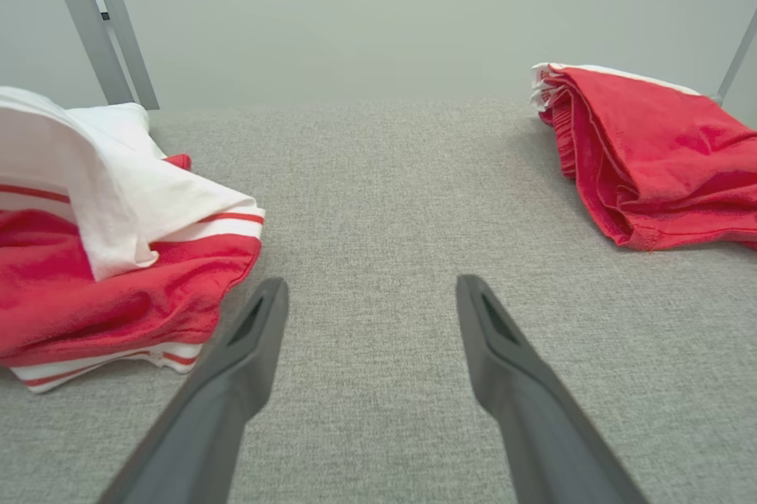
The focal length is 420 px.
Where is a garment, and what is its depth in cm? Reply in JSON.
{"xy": [29, 249], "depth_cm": 16.8}
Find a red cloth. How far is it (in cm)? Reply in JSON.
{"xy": [686, 178], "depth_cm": 22.1}
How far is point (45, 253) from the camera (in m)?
0.168
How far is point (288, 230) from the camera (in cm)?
23.9
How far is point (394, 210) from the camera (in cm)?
25.1
